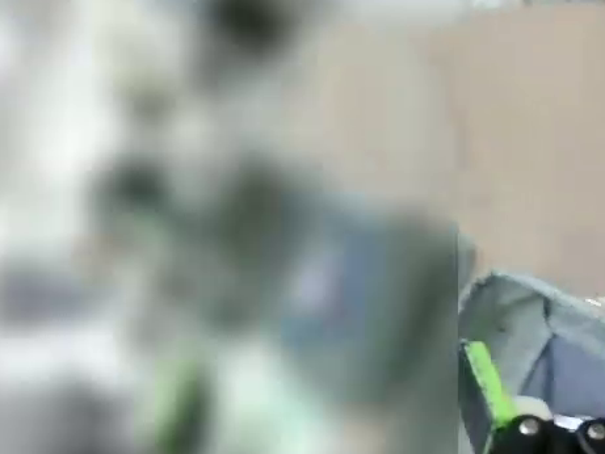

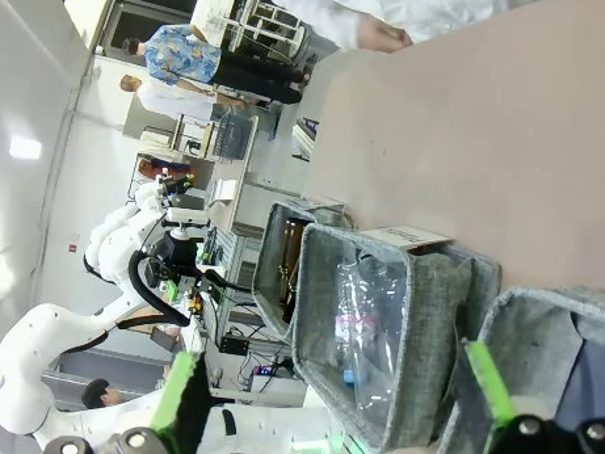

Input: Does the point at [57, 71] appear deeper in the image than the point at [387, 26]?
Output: Yes
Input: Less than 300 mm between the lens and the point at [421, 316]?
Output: No
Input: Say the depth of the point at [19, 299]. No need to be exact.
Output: Looks like 4311 mm.
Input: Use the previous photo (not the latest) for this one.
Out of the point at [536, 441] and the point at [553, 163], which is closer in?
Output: Closer: the point at [536, 441]
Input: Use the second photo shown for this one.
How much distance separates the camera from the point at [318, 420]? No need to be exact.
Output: The point at [318, 420] sits about 1017 mm away.
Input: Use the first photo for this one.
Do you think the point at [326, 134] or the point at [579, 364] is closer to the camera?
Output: Pretty sure it's the point at [579, 364].
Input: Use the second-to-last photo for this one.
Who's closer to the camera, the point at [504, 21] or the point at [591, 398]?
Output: Closer: the point at [591, 398]
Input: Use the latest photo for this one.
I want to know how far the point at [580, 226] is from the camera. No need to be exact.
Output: Somewhere near 366 mm.
